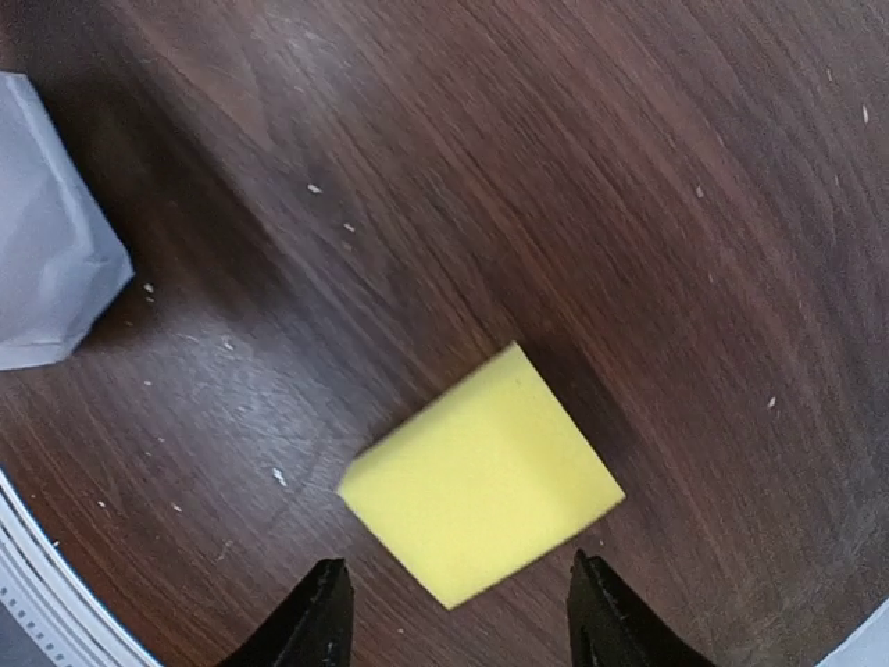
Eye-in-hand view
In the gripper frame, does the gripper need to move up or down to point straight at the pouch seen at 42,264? Up
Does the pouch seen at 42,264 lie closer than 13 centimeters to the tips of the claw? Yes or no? No
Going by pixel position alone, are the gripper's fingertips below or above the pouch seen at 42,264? Below
